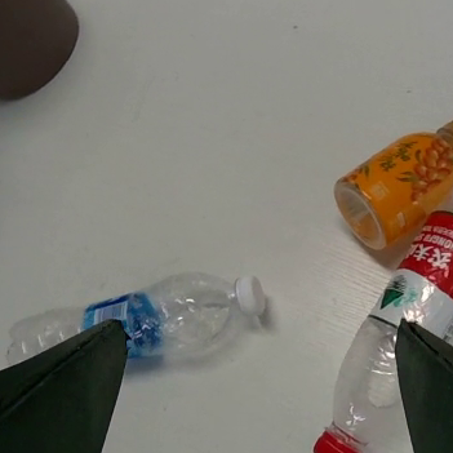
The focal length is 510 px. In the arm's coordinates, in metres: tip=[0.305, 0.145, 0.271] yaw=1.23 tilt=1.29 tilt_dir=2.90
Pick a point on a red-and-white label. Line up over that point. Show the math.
Red-and-white label: at (443, 279)
Going straight down, the gripper lands at: (375, 415)
Gap right in the picture ≈ 0.054 m
Gap up in the picture ≈ 0.083 m
Picture right, in the arm's axes = (cos(yaw), sin(yaw)) = (cos(1.23), sin(1.23)) = (0.334, 0.942)
Picture up, in the arm's axes = (-sin(yaw), cos(yaw)) = (-0.942, 0.334)
Move = gap right × picture right + gap up × picture up = 0.054 × (0.334, 0.942) + 0.083 × (-0.942, 0.334) = (-0.060, 0.079) m
Goal = tip + move = (0.305, 0.145) + (-0.060, 0.079) = (0.245, 0.224) m
Length of the move = √((-0.060)² + 0.079²) = 0.099 m
Lined up before moving (within 0.02 m)? 0.099 ≥ 0.02, so no
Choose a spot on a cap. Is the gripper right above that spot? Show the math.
Cap: at (331, 451)
Going straight down, the gripper lands at: (375, 415)
Gap right in the picture ≈ -0.030 m
Gap up in the picture ≈ -0.023 m
Picture right, in the arm's axes = (cos(yaw), sin(yaw)) = (cos(1.23), sin(1.23)) = (0.334, 0.942)
Picture up, in the arm's axes = (-sin(yaw), cos(yaw)) = (-0.942, 0.334)
Move = gap right × picture right + gap up × picture up = -0.030 × (0.334, 0.942) + (-0.023) × (-0.942, 0.334) = (0.012, -0.036) m
Goal = tip + move = (0.305, 0.145) + (0.012, -0.036) = (0.317, 0.109) m
Length of the move = √(0.012² + (-0.036)²) = 0.038 m
Lined up (within 0.02 m)? 0.038 ≥ 0.02, so no
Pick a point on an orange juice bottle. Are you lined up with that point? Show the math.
Orange juice bottle: at (386, 196)
Going straight down, the gripper lands at: (375, 415)
Gap right in the picture ≈ 0.023 m
Gap up in the picture ≈ 0.145 m
Picture right, in the arm's axes = (cos(yaw), sin(yaw)) = (cos(1.23), sin(1.23)) = (0.334, 0.942)
Picture up, in the arm's axes = (-sin(yaw), cos(yaw)) = (-0.942, 0.334)
Move = gap right × picture right + gap up × picture up = 0.023 × (0.334, 0.942) + 0.145 × (-0.942, 0.334) = (-0.129, 0.070) m
Goal = tip + move = (0.305, 0.145) + (-0.129, 0.070) = (0.176, 0.215) m
Length of the move = √((-0.129)² + 0.070²) = 0.147 m
Lined up (within 0.02 m)? 0.147 ≥ 0.02, so no
